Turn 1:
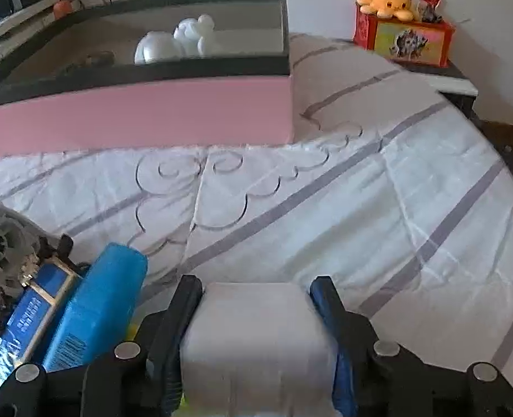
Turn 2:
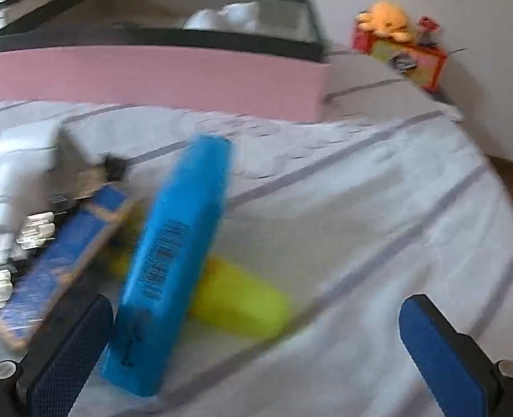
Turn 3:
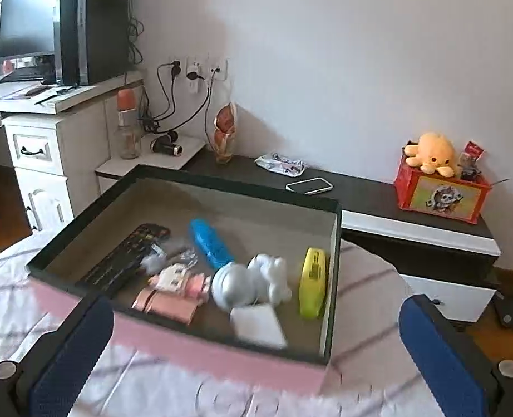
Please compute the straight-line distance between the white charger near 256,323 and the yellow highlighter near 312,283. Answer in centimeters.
About 8.0 cm.
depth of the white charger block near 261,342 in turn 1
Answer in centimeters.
Somewhere near 7.9 cm.
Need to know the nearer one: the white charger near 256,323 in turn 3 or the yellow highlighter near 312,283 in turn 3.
It looks like the white charger is nearer.
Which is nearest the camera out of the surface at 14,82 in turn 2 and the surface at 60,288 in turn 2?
Should be the surface at 60,288 in turn 2.
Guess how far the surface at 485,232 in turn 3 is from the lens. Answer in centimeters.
Estimated at 102.7 cm.
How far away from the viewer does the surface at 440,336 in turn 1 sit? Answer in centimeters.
Its depth is about 11.5 cm.
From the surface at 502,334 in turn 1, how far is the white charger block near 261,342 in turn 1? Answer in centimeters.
That's roughly 10.9 cm.
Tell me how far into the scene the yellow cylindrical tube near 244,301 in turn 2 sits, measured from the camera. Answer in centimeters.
The camera is 11.9 cm from the yellow cylindrical tube near 244,301 in turn 2.
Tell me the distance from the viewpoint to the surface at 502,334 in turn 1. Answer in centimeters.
It's 11.0 cm away.
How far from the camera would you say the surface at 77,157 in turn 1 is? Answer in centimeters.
Roughly 21.1 cm.
